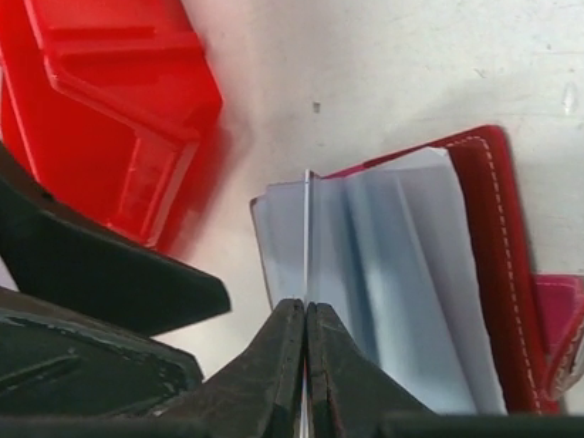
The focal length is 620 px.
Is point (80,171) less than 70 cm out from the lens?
Yep.
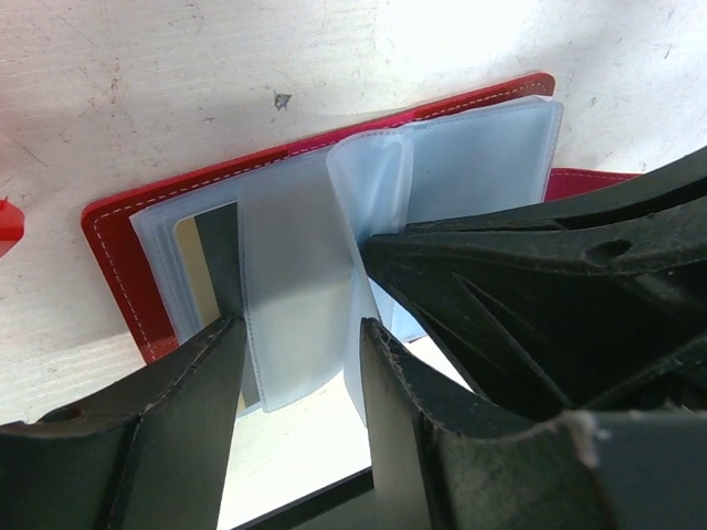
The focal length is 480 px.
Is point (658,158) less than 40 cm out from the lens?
Yep.
